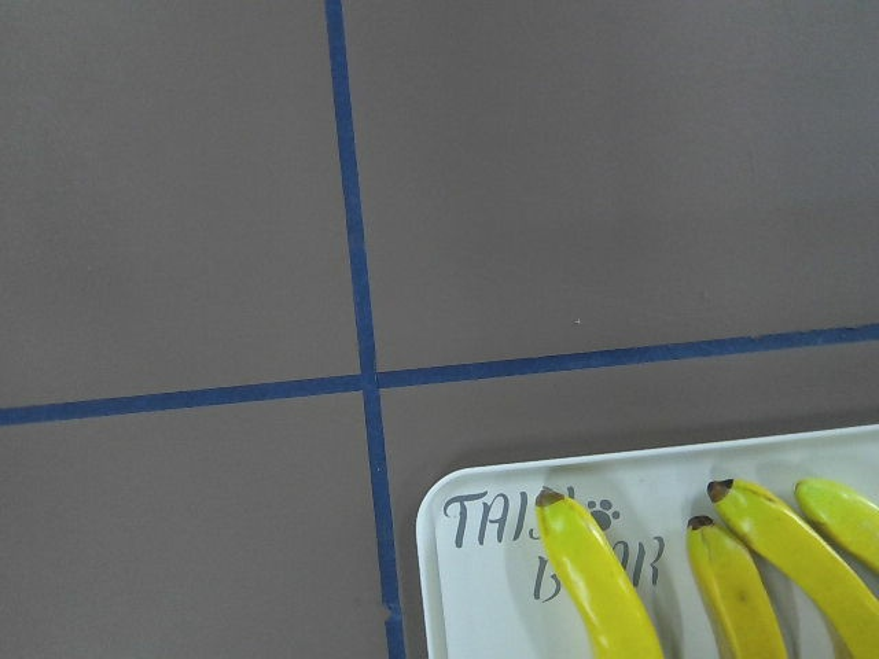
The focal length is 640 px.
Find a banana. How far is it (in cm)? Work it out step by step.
Location: (734, 593)
Endpoints: (704, 599), (761, 580)
Size in pixels = √((761 - 704)² + (599 - 580)²) = 60 px
Physical size ≈ 3.3 cm
Distance = focal length · physical size / size in pixels = 640 · 3.3 / 60 = 35.2 cm
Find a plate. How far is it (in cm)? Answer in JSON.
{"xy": [496, 600], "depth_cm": 37.4}
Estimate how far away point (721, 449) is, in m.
0.39
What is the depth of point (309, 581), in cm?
37.1
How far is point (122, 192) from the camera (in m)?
0.37
